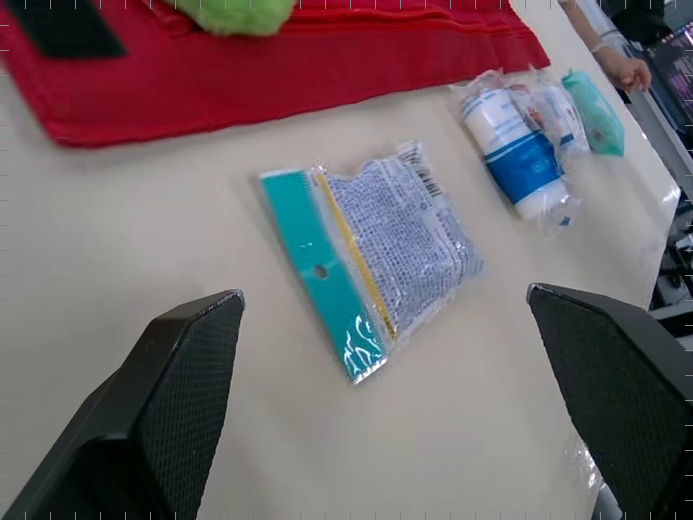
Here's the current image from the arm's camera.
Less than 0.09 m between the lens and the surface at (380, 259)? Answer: Nope.
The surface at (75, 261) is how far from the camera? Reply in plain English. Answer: The distance between the camera and the surface at (75, 261) comes out to 0.104 m.
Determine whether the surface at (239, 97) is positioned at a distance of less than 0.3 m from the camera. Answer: Yep.
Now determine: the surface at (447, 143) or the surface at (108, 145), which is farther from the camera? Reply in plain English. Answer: Depth comparison of the surface at (447, 143) and the surface at (108, 145): the farther is the surface at (447, 143).
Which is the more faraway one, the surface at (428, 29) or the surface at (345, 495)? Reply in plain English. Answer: Between the surface at (428, 29) and the surface at (345, 495), the more distant from the lens is the surface at (428, 29).
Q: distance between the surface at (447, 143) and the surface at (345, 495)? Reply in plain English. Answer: The vector from the surface at (447, 143) to the surface at (345, 495) has a length of 0.193 m.
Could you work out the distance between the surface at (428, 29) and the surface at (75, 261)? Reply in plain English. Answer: Between the surface at (428, 29) and the surface at (75, 261), the distance is 0.252 m.
